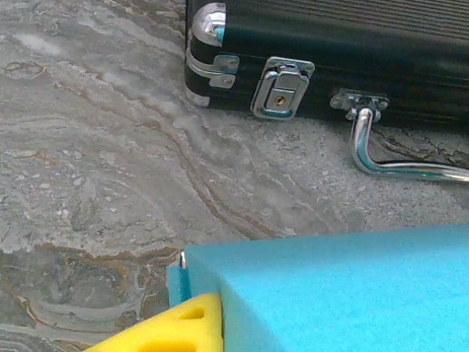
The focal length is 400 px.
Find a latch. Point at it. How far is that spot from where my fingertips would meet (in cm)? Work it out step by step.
Where the fingertips would meet: pixel (224, 319), depth ≈ 9.3 cm
Latch: pixel (285, 80), depth ≈ 21.1 cm
Forward = object depth - fingertip depth = 21.1 - 9.3 = 11.8 cm
Right of the fingertips ≈ 3.4 cm
Down from the fingertips ≈ -8.2 cm
Straight-line distance = √(forward² + right² + down²) = √(11.8² + 3.4² + (-8.2)²) = 14.8 cm
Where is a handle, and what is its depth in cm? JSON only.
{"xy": [435, 171], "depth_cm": 23.8}
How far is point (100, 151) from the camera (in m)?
0.214
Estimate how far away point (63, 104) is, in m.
0.229
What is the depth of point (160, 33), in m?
0.284
